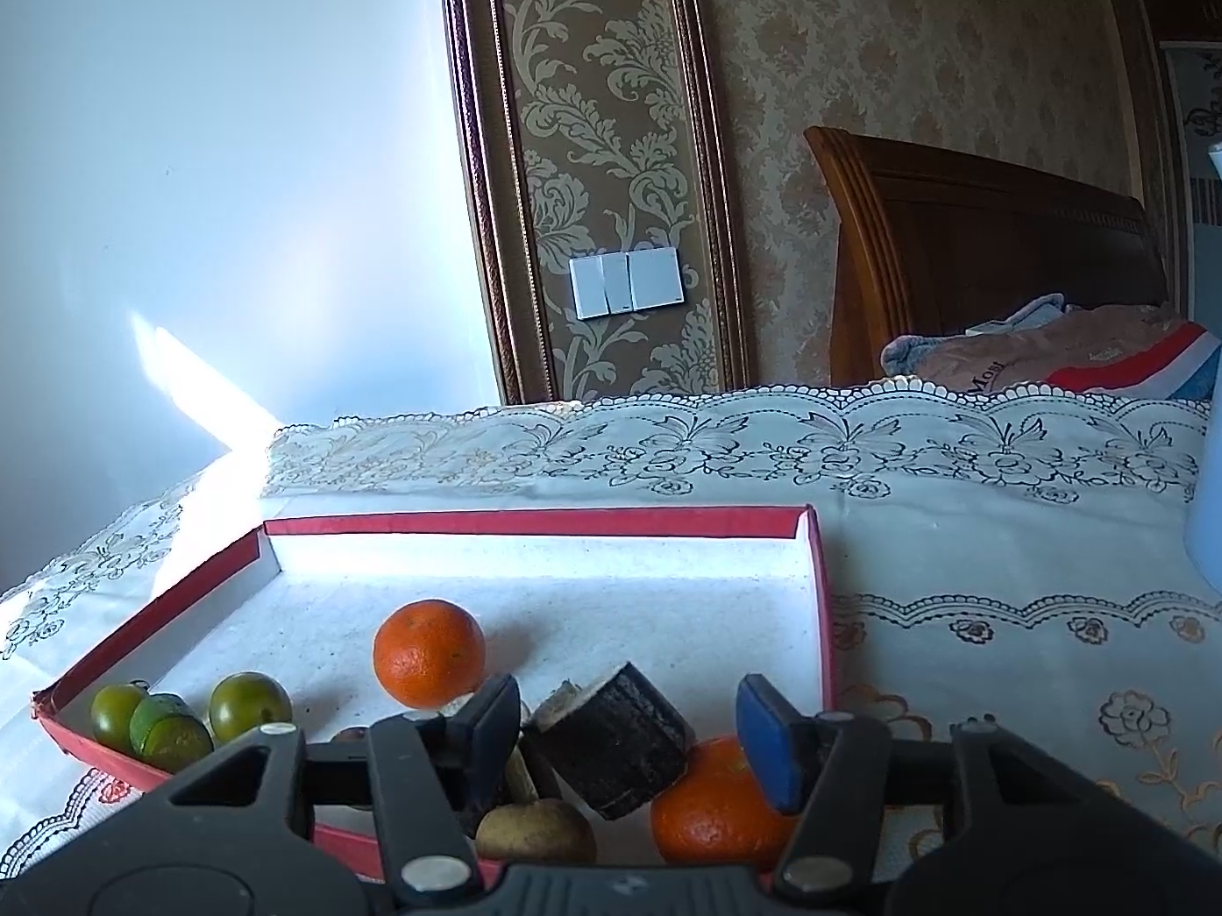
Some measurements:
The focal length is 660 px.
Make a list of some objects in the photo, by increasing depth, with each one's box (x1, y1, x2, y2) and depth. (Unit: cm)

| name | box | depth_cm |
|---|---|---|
| black block | [525, 663, 694, 820] | 13.7 |
| brown potato | [475, 799, 597, 864] | 14.1 |
| green tomato | [89, 682, 147, 756] | 20.0 |
| green tomato | [209, 671, 293, 745] | 20.6 |
| white light switch | [569, 255, 609, 319] | 88.1 |
| white light switch | [600, 252, 632, 314] | 91.0 |
| white light switch | [627, 247, 684, 310] | 92.4 |
| wooden bed headboard | [806, 126, 1168, 387] | 108.2 |

